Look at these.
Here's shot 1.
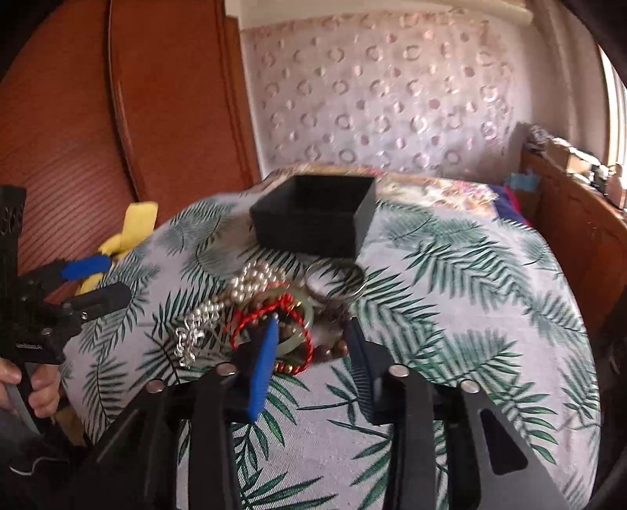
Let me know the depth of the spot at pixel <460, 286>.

21.0 cm

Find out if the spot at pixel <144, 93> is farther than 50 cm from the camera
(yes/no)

Yes

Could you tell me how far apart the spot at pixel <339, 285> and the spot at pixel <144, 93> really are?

106.5 cm

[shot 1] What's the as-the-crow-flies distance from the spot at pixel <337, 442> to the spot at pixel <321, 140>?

223.9 cm

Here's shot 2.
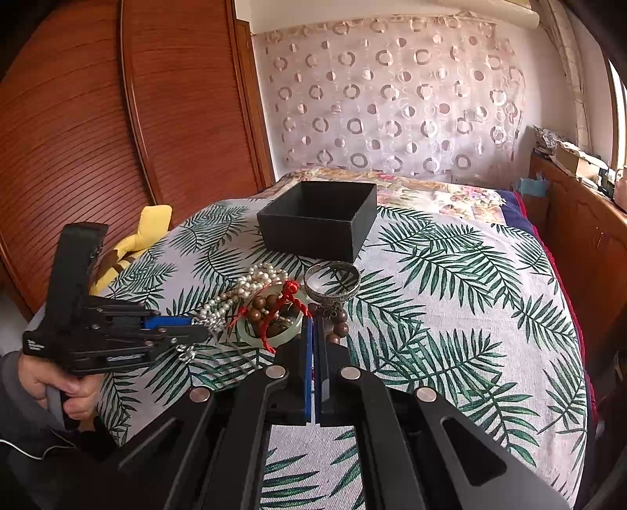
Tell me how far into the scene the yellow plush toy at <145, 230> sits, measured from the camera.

58.8 cm

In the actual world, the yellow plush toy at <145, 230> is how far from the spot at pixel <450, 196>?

133.3 cm

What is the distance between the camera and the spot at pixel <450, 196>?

107.2 cm

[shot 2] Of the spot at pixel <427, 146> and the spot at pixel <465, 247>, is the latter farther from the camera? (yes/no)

No

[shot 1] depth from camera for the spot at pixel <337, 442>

12.2 cm

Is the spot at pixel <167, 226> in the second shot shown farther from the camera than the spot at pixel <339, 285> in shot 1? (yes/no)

Yes

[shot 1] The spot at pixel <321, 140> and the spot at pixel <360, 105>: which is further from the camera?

The spot at pixel <321, 140>

